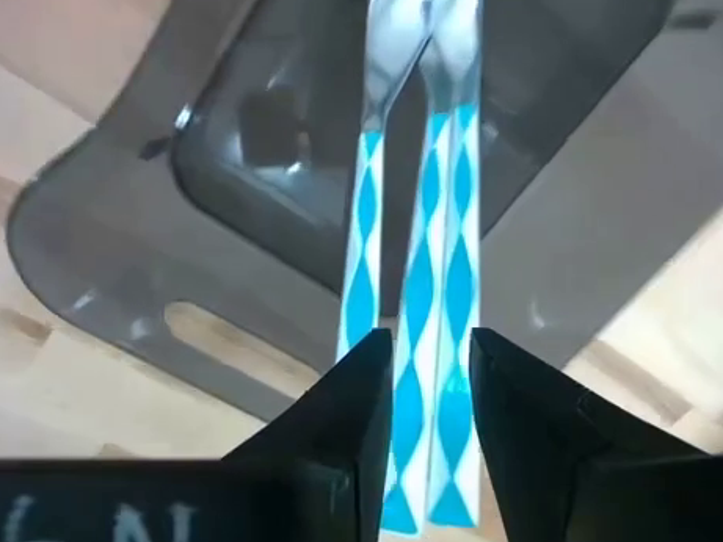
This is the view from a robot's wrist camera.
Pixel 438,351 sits 14.3 cm from the camera.
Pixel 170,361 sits 23.3 cm from the camera.
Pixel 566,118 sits 19.1 cm from the camera.
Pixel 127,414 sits 24.4 cm from the camera.
